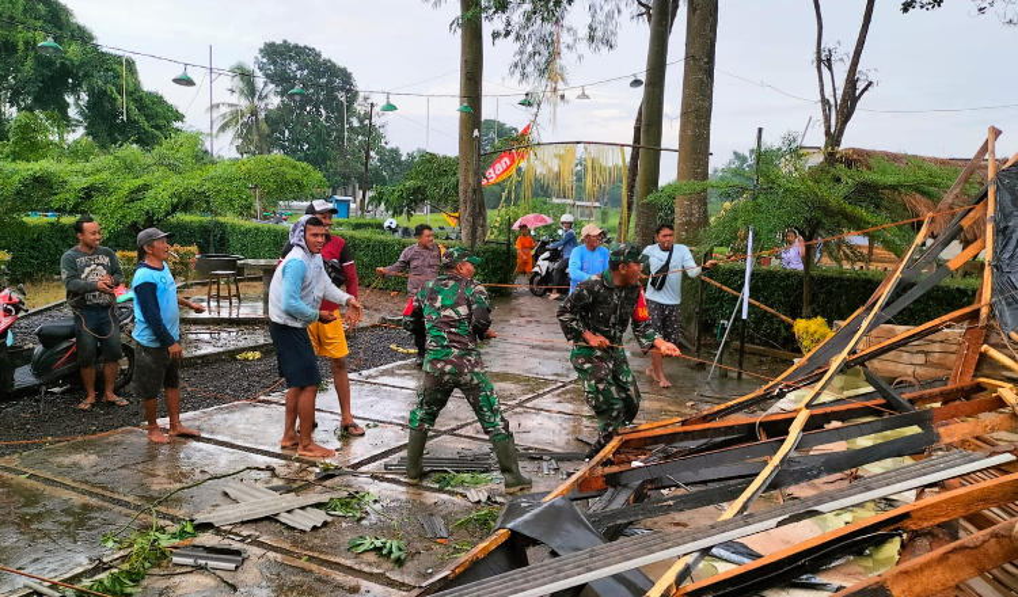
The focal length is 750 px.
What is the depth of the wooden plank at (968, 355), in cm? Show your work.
Edges: (977, 325), (959, 384)
Physical size ≈ 31.8 cm
Size in pixels = √((977 − 959)² + (384 − 325)²) = 62 px
Depth = focal length × physical size / size in pixels = 750 × 31.8 / 62 = 384.7 cm
